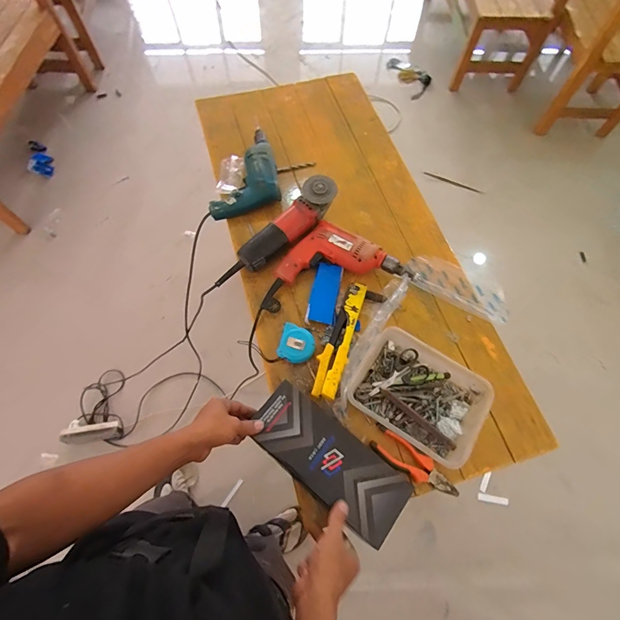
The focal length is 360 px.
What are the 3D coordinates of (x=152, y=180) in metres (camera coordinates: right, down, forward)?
(-0.773, -0.637, 1.774)

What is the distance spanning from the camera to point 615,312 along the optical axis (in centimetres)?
163.9

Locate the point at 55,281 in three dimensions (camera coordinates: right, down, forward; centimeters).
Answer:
(-117.1, -13.1, 165.9)

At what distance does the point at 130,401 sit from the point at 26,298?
793 mm

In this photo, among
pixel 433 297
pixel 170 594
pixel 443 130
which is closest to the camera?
pixel 170 594

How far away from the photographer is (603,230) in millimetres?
1693

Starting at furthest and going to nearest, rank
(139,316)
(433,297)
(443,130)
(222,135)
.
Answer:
1. (443,130)
2. (139,316)
3. (222,135)
4. (433,297)

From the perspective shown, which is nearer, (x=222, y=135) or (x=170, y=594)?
(x=170, y=594)

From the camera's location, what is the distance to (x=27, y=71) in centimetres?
156.8

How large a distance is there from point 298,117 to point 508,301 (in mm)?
1482

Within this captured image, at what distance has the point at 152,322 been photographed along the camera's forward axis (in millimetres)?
1513

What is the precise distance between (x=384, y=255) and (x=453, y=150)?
1.753 m

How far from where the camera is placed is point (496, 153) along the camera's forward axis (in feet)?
6.685

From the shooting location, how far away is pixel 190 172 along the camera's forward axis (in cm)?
179.0

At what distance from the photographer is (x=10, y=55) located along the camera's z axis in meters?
1.503

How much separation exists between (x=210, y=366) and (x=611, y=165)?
7.989 ft

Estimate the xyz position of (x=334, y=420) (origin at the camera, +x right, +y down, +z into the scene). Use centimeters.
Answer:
(4.3, 19.9, 65.0)

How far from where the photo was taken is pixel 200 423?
53.6cm

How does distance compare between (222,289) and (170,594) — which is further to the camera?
(222,289)

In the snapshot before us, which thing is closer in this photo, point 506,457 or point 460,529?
point 506,457

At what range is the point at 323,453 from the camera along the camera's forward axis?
606 millimetres

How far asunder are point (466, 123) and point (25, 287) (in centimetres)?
245.5

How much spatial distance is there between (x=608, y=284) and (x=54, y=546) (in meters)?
2.122
